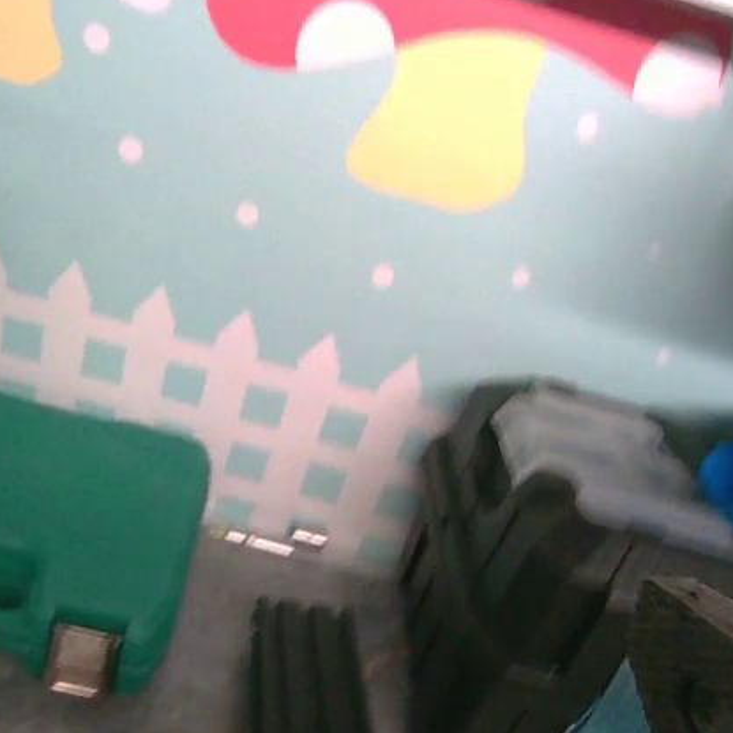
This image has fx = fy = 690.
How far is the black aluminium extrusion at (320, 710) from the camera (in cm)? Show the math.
Real size ≈ 6.1 cm
Edge pixels: (251, 710), (366, 710)
Size in pixels = 366 - 251 = 115 px
Distance from the camera = focal length * real size / size in pixels = 690 * 6.1 / 115 = 36.6 cm
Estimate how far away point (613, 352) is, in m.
0.473
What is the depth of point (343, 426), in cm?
51.1
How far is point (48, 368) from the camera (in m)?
0.504
